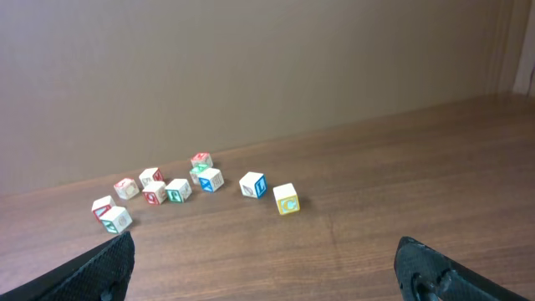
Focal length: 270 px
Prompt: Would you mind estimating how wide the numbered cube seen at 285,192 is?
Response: Close to 3.1 centimetres.

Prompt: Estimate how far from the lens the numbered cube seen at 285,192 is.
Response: Approximately 38.8 centimetres.

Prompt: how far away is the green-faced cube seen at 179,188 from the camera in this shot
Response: Somewhere near 46.9 centimetres.

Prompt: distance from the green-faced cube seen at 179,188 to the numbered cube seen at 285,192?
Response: That's roughly 19.5 centimetres.

